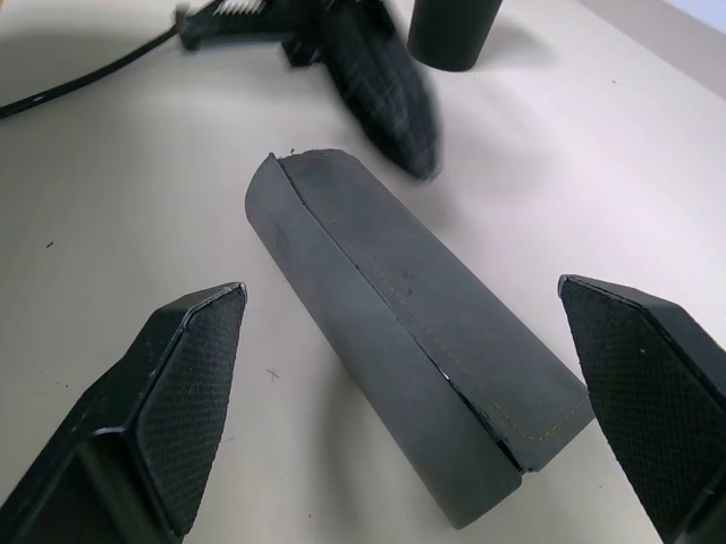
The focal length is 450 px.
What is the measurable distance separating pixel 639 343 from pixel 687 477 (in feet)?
0.067

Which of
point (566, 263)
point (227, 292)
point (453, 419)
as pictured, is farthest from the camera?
point (566, 263)

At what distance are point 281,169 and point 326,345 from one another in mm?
81

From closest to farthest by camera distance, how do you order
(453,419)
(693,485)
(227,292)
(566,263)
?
(693,485), (227,292), (453,419), (566,263)

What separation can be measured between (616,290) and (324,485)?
113mm

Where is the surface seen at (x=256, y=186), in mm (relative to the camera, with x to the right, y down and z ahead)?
(-46, -39, 206)

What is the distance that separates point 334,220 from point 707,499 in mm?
149

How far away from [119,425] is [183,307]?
0.025 m

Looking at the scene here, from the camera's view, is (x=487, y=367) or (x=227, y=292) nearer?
(x=227, y=292)

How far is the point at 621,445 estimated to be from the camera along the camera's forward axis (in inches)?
3.08

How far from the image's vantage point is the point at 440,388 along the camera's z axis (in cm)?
14.4

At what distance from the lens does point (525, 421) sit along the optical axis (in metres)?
0.134

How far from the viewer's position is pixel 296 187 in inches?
7.76

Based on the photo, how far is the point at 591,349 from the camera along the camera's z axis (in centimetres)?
8.9

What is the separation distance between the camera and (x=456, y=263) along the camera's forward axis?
0.184 meters

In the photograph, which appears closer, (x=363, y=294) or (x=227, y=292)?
(x=227, y=292)

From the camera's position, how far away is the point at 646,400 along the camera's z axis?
0.072 meters

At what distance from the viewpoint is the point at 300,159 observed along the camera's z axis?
207 millimetres

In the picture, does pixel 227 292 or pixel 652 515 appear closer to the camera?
pixel 652 515

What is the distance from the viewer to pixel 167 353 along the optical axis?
66 millimetres

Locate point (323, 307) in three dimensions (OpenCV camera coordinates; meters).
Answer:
(-0.013, 0.014, 0.180)

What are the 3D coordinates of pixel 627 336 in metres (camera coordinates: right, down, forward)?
(0.047, 0.011, 0.077)

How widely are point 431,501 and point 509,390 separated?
4.9 cm
